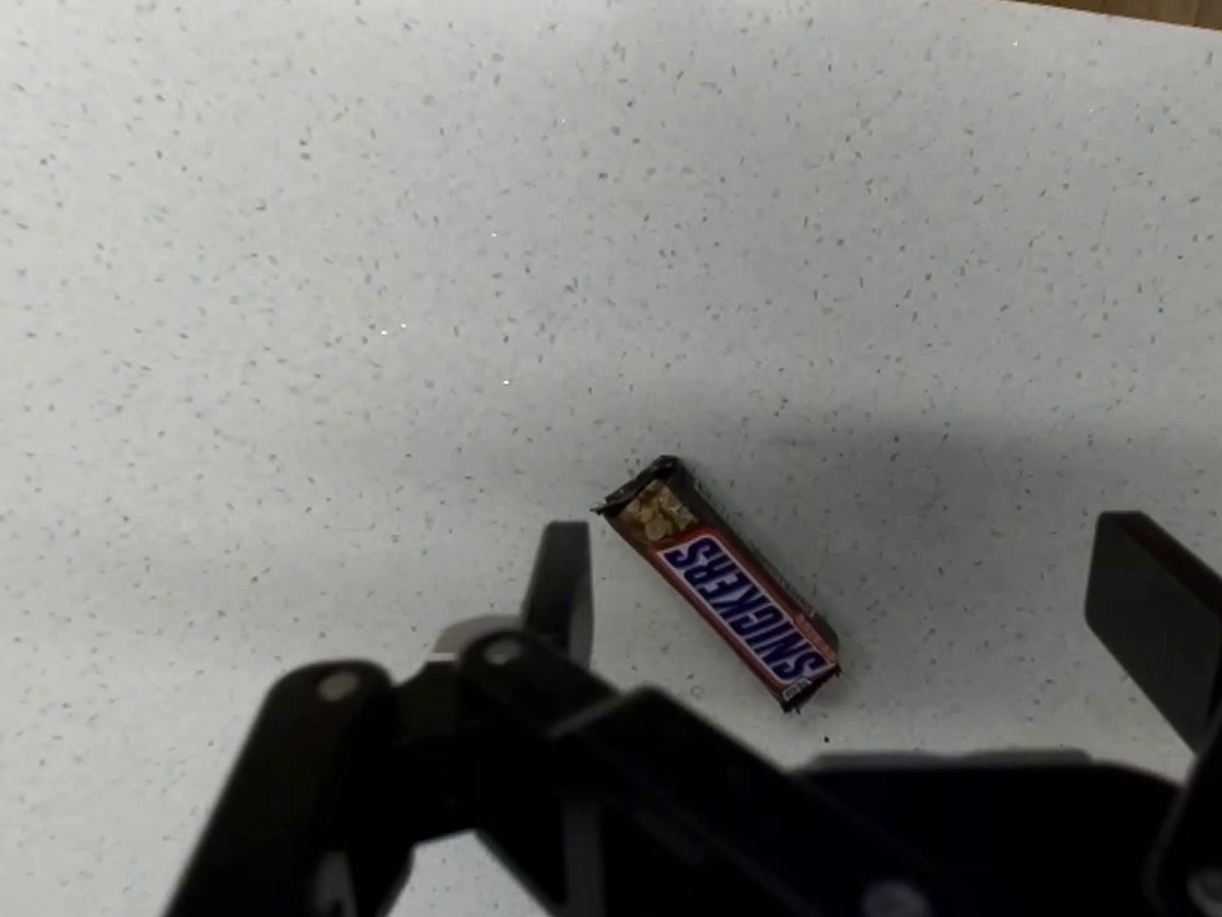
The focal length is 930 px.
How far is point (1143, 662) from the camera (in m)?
0.144
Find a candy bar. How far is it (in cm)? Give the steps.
Location: (728, 587)
Opposite edges: (631, 479), (824, 682)
Size in the image = √((824 − 631)² + (682 − 479)²) = 280 px
True size ≈ 11.0 cm
Distance = focal length × true size ÷ size in the image = 930 × 11.0 ÷ 280 = 36.5 cm
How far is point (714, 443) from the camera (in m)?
0.349
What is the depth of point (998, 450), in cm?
35.4
